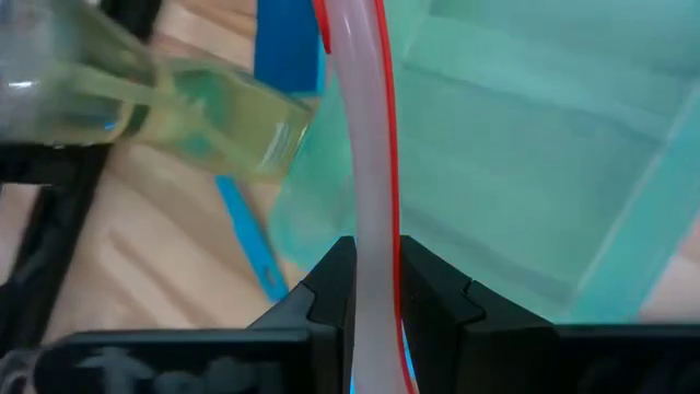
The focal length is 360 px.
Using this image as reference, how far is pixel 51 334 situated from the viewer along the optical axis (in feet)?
1.396

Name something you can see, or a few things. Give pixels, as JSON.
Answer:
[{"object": "red brush", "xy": [366, 187]}]

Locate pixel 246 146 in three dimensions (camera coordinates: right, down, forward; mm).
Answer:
(-62, -29, 216)

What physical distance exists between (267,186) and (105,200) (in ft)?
0.735

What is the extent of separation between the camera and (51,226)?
0.404 metres

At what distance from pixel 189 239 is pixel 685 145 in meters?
0.373

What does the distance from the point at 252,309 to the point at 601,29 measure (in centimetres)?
32.0

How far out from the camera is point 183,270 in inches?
13.46

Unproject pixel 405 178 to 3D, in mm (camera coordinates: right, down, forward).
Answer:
(40, -11, 254)

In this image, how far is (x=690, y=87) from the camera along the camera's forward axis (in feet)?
0.622

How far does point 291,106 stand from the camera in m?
0.243

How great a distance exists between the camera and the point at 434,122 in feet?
0.809

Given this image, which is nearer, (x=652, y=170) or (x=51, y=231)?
(x=652, y=170)

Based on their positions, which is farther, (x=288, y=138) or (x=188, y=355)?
(x=288, y=138)

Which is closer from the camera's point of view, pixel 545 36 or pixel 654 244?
pixel 654 244

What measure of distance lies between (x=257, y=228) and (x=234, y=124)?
0.404 feet

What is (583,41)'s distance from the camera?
0.692 feet

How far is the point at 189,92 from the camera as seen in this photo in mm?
179
